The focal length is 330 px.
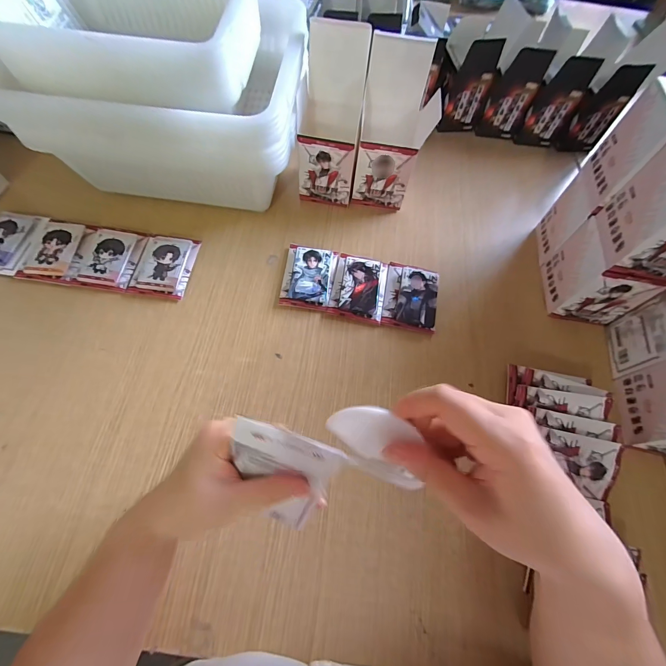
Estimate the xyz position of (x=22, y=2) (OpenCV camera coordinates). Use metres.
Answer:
(-0.357, -0.380, 0.383)

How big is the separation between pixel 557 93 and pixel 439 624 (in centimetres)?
79.2

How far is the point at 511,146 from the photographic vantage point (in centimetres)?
65.9

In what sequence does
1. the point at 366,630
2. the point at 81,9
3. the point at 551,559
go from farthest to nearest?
the point at 81,9
the point at 366,630
the point at 551,559

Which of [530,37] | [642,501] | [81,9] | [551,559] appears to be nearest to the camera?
[551,559]

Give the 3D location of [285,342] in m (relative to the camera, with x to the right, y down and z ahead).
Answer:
(-0.063, 0.013, 0.437)

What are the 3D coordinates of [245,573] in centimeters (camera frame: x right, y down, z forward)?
(-8.6, 23.6, 32.7)

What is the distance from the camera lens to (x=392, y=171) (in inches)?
19.14

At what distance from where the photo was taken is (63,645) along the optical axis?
231 mm

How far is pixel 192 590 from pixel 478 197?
0.679m

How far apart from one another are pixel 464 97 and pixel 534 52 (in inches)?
4.43

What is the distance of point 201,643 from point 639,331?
0.589 meters

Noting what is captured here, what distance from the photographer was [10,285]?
44.6 centimetres

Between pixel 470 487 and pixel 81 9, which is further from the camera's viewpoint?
pixel 81 9

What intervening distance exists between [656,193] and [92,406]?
2.105 ft

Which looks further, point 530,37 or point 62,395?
point 530,37

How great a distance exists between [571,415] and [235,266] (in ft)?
1.521

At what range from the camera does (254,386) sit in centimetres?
41.0

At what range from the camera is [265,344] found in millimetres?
434

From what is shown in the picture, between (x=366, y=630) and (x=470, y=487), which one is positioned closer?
(x=470, y=487)

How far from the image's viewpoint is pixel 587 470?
0.363 m

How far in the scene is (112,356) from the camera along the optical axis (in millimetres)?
417

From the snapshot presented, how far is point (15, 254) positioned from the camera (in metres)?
0.459
